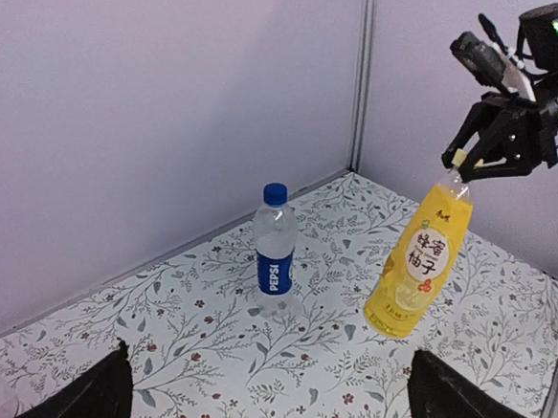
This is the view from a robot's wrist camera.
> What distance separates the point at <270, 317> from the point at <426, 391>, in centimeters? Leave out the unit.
46.3
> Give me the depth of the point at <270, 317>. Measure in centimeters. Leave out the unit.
52.3
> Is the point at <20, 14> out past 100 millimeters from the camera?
Yes
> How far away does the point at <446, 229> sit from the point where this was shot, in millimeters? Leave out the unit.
288
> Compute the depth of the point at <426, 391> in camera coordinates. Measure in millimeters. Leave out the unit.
81
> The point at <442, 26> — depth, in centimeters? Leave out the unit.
63.3
